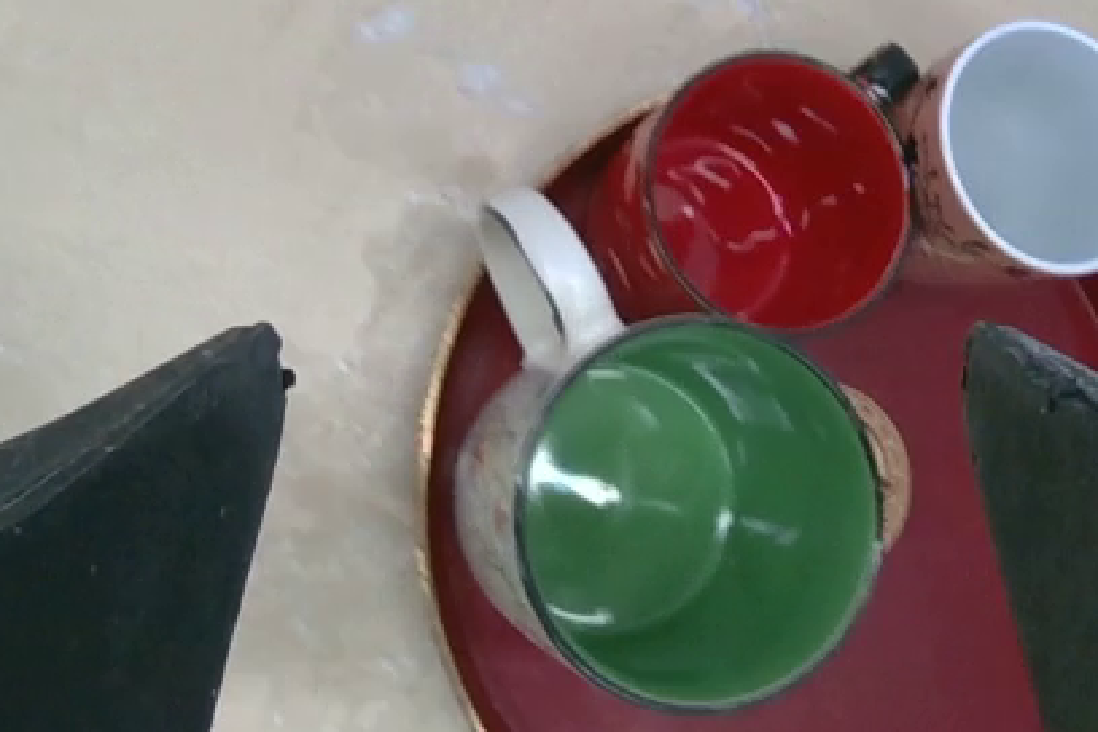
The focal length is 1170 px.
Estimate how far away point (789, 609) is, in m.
0.331
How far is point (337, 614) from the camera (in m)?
0.377
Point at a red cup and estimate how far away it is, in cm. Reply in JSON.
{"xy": [746, 219], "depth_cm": 43.2}
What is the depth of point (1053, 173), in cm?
40.0
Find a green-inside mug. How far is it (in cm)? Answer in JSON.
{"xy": [676, 461], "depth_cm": 40.1}
